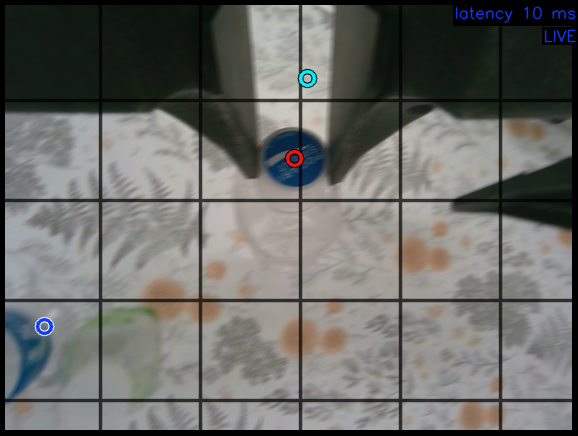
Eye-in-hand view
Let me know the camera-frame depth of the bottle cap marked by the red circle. Roughly 11.3 centimetres from the viewpoint.
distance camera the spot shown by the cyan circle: It's roughly 5.6 centimetres from the lens.
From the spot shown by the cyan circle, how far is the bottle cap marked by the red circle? Just about 5.8 centimetres.
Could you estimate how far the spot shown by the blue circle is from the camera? 24.0 centimetres from the camera.
